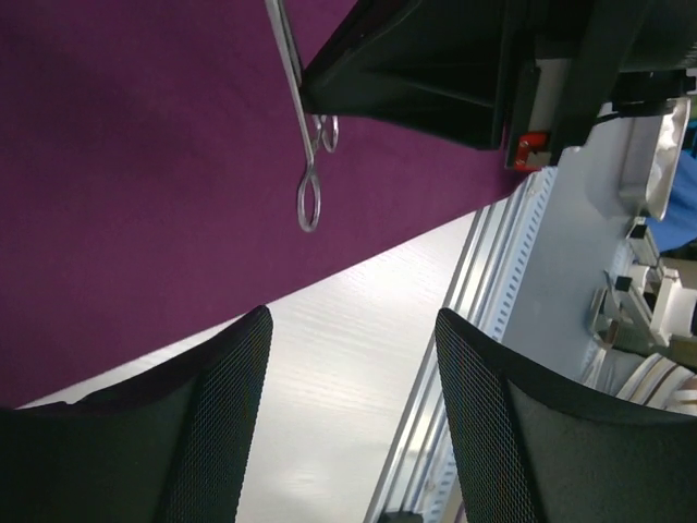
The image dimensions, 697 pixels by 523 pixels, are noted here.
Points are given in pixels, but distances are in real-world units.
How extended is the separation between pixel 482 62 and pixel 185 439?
0.424ft

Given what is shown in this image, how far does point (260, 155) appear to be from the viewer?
258 mm

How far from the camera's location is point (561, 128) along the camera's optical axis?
0.400 ft

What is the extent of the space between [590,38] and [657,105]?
403 millimetres

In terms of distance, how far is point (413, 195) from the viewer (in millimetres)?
361

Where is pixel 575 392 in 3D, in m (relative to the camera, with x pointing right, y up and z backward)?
(0.043, -0.025, -0.082)

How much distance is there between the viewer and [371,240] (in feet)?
1.10

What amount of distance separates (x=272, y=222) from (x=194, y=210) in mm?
51

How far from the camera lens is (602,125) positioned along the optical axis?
2.073ft

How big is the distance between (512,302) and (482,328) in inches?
2.70

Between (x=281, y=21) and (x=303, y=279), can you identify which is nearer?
(x=281, y=21)

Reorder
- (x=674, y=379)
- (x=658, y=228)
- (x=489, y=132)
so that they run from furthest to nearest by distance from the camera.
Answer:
(x=658, y=228) > (x=674, y=379) > (x=489, y=132)

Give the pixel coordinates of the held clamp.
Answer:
(308,163)

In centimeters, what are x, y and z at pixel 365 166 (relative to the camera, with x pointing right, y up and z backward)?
(0.7, 7.4, -31.8)

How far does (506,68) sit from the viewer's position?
0.380ft

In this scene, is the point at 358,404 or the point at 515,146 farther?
the point at 358,404

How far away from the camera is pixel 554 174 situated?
1.782 ft

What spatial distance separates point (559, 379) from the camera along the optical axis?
0.296 ft
